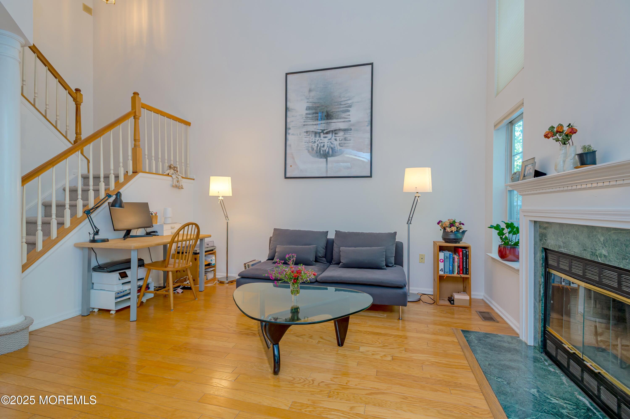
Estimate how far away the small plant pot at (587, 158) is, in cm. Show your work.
Edge pixels: (577, 157), (596, 157)
Actual size ~ 10.4 cm
Size in the image = 596 - 577 = 19 px
Focal length ~ 300 px
Depth = focal length * actual size / size in the image = 300 * 10.4 / 19 = 164.2 cm
